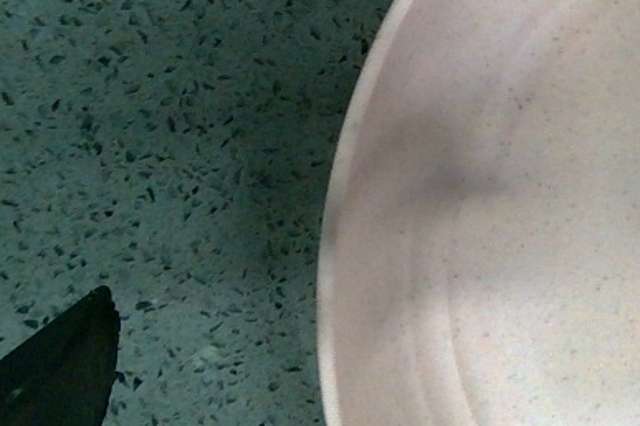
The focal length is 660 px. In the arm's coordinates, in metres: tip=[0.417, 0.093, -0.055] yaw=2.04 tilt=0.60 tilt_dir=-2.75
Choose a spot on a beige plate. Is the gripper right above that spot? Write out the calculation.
Beige plate: pixel (602, 119)
Spot straight below the gripper: (366, 296)
Offset right in the image: about 0.053 m
Offset up in the image: about 0.037 m
Image right, in the arm's axes = (cos(yaw), sin(yaw)) = (cos(2.04), sin(2.04)) = (-0.452, 0.892)
Image up, in the arm's axes = (-sin(yaw), cos(yaw)) = (-0.892, -0.452)
Move = offset right * image right + offset up * image up = 0.053 * (-0.452, 0.892) + 0.037 * (-0.892, -0.452) = (-0.057, 0.031) m
New position = tip + move = (0.417, 0.093) + (-0.057, 0.031) = (0.360, 0.124) m
Distance to move = sqrt((-0.057)^2 + 0.031^2) = 0.065 m
Lined up (within 0.02 m)? 0.065 >= 0.02, so no
